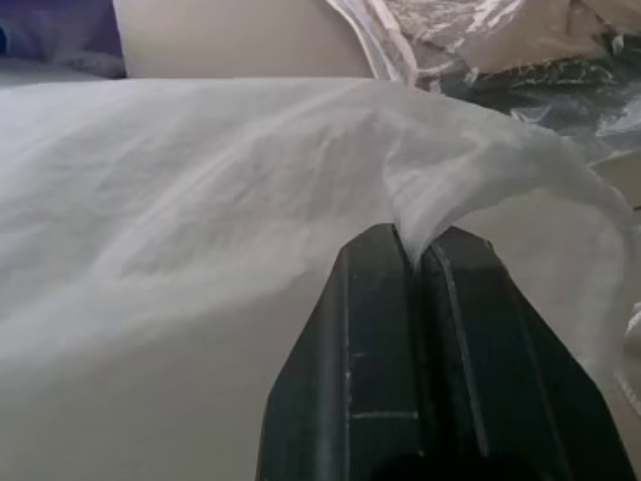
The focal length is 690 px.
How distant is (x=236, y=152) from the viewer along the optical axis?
13.2cm

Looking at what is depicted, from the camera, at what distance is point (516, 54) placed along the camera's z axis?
30.7 centimetres

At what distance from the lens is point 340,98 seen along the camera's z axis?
134 mm

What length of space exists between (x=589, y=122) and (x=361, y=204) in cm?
22.0

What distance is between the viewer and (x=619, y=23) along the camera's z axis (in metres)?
0.31

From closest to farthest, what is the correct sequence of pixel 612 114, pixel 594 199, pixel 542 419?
pixel 542 419 < pixel 594 199 < pixel 612 114

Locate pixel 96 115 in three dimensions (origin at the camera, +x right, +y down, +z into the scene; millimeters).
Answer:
(-50, -28, 153)

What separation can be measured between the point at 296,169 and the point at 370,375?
0.210ft

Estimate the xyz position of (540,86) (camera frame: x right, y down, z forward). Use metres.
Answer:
(0.102, -0.072, 0.311)

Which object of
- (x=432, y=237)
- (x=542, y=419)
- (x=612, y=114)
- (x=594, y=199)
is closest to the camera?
(x=542, y=419)

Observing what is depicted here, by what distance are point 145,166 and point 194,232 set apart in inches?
0.89

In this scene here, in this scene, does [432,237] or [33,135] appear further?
[33,135]

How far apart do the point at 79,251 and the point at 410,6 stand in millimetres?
255

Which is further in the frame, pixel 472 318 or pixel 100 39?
pixel 100 39

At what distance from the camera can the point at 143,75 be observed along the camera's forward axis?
330 millimetres

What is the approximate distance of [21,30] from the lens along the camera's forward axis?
0.28 meters

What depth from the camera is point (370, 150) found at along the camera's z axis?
118mm

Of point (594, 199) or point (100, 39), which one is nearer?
point (594, 199)

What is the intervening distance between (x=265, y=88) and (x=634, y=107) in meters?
0.22

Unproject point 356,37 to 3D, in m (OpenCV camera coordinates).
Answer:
(0.019, -0.107, 0.357)

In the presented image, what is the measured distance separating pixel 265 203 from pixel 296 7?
28.3cm

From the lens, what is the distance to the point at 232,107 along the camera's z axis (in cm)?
14.5

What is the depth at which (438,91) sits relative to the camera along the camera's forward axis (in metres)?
0.31
